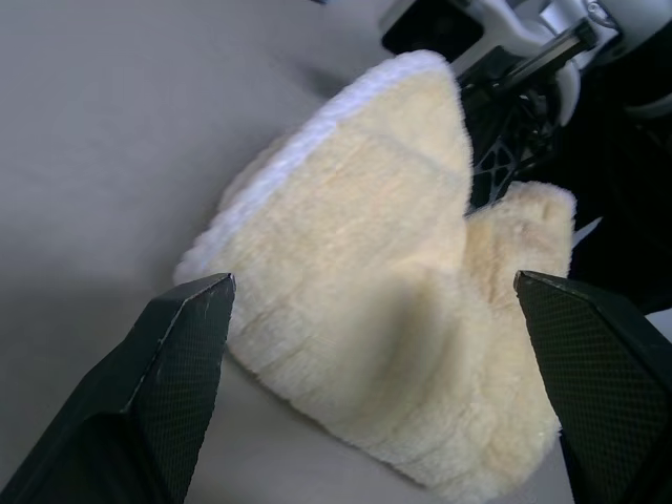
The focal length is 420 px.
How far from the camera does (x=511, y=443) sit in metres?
0.13

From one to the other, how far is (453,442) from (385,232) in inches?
2.64

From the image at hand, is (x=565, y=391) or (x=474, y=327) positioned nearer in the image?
(x=565, y=391)

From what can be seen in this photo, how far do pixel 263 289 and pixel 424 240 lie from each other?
54 mm

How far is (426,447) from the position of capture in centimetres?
12.3

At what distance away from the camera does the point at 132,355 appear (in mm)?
64

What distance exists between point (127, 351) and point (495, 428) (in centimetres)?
11.3

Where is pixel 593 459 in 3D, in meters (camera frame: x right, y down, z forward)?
(0.045, 0.036, 0.072)

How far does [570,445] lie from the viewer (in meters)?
0.08

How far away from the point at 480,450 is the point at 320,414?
52 millimetres

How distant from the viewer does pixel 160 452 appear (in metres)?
0.06

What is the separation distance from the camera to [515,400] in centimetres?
13.2

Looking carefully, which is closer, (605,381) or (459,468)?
(605,381)

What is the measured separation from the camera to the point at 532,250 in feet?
0.51

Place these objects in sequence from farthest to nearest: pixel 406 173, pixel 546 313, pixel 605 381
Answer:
pixel 406 173 > pixel 546 313 > pixel 605 381

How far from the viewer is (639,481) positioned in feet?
0.20

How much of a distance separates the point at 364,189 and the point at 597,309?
6.5cm

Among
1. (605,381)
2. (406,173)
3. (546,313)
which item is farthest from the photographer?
(406,173)

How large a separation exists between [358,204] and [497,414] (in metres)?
0.08

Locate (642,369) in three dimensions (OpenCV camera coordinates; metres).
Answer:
(0.046, 0.017, 0.061)

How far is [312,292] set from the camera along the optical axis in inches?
4.34

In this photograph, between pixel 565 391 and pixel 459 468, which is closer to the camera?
pixel 565 391

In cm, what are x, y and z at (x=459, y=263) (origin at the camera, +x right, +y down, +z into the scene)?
(4.2, 0.3, 14.1)
